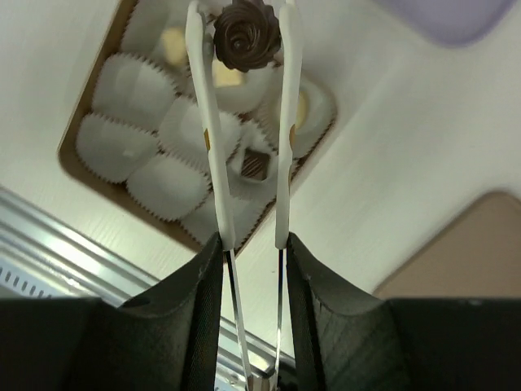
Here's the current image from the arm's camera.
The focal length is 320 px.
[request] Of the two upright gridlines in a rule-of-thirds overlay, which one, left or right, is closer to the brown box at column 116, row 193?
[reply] left
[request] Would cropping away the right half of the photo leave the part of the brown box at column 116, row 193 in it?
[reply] yes
